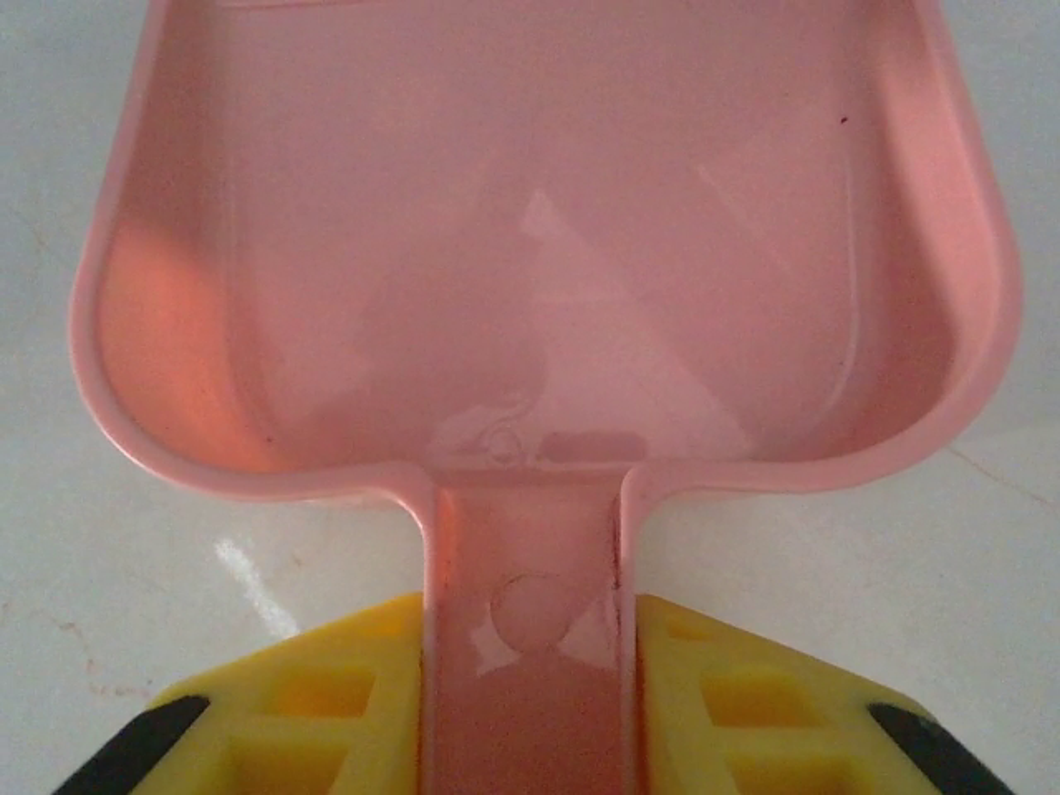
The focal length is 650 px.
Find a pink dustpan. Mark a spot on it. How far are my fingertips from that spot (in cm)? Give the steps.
Where the fingertips would meet: pixel (536, 630), depth ≈ 9.4 cm
Pink dustpan: pixel (530, 249), depth ≈ 12.4 cm
Forward = object depth - fingertip depth = 12.4 - 9.4 = 3.0 cm
Right of the fingertips ≈ -0.1 cm
Down from the fingertips ≈ -6.2 cm
Total distance = sqrt(forward^2 + right^2 + down^2) = sqrt(3.0^2 + (-0.1)^2 + (-6.2)^2) = 6.9 cm
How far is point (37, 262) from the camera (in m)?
0.134
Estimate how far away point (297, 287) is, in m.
0.124
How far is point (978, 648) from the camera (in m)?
0.106
